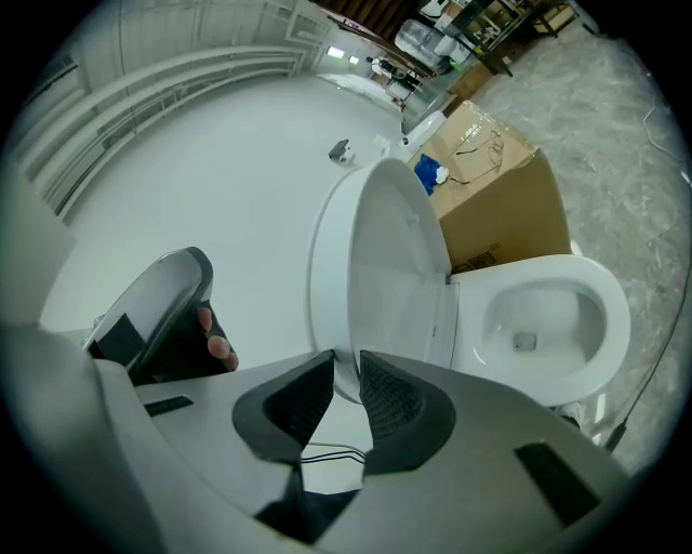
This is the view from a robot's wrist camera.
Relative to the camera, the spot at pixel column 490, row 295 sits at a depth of 13.5 in.
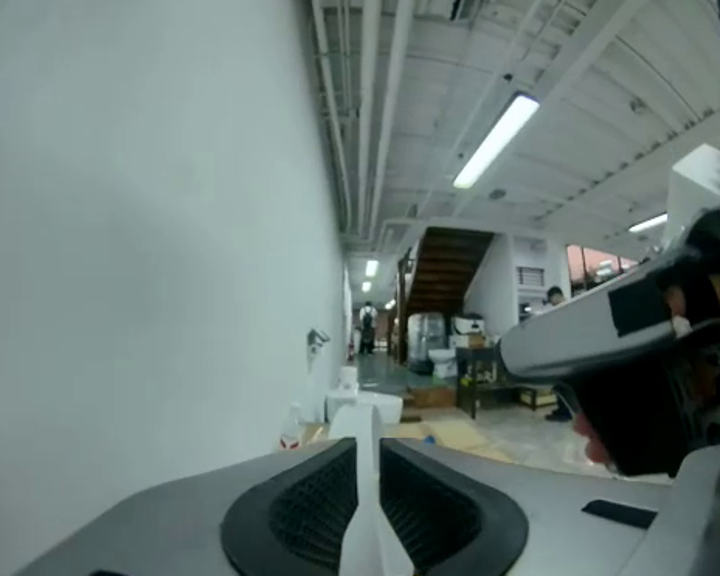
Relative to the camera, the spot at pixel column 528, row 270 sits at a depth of 149.3 in.
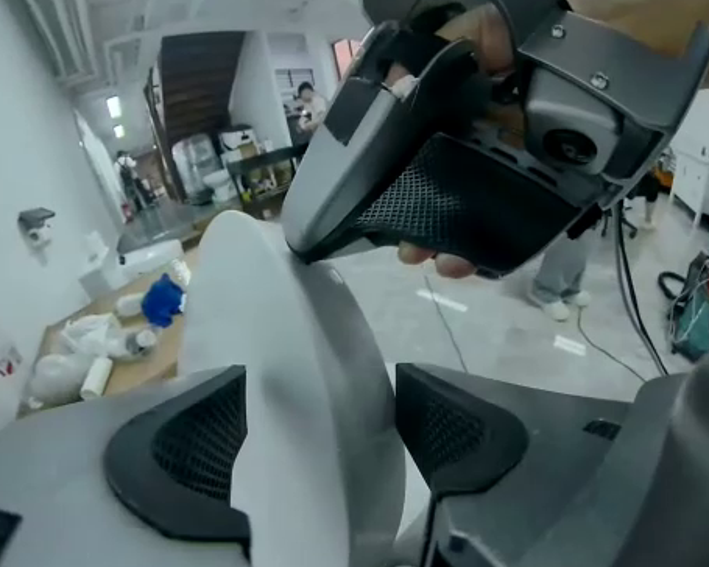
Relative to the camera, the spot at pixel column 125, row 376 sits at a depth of 13.0 in.
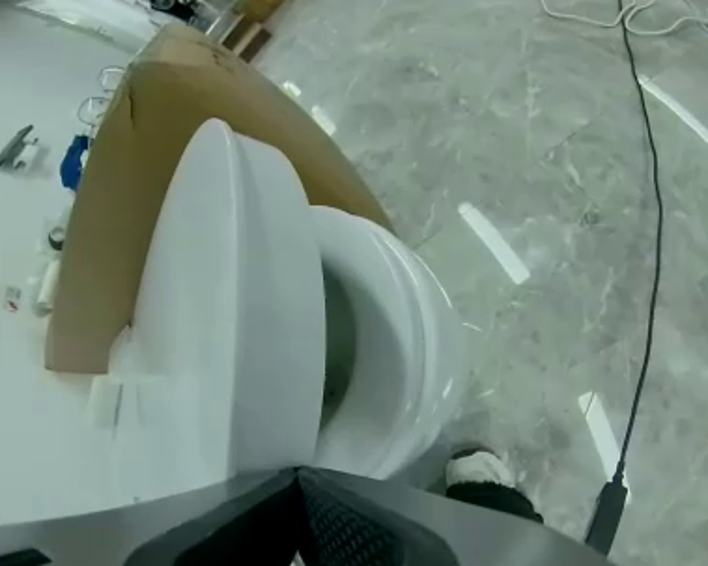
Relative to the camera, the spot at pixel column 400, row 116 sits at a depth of 34.0 in.
